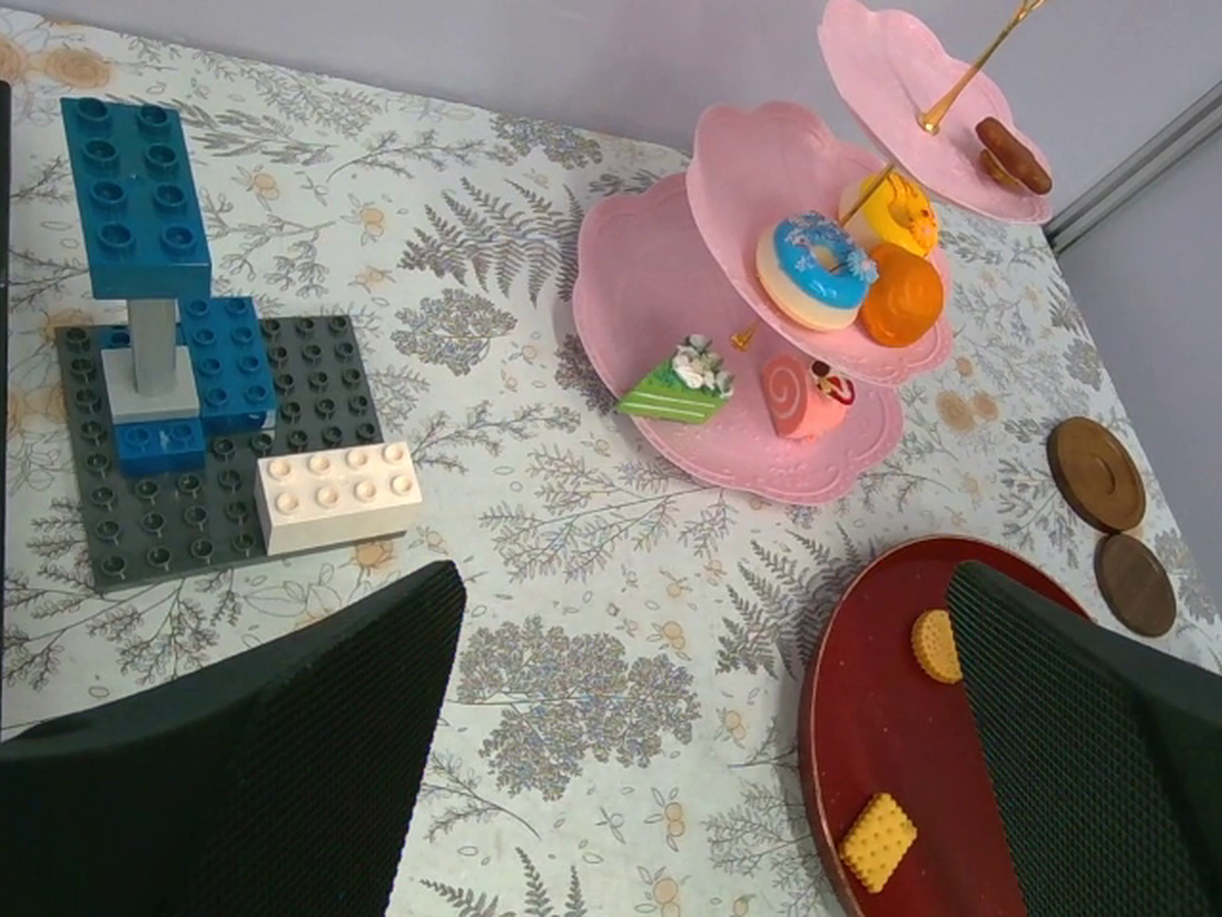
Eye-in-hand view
A person stands in front of the camera, facing it. Which of their hands, right or left, is farther from the square yellow biscuit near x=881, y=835?
Options: left | right

right

Would the horizontal pixel coordinate of the centre be larger than that of the blue-iced donut?
Options: yes | no

no

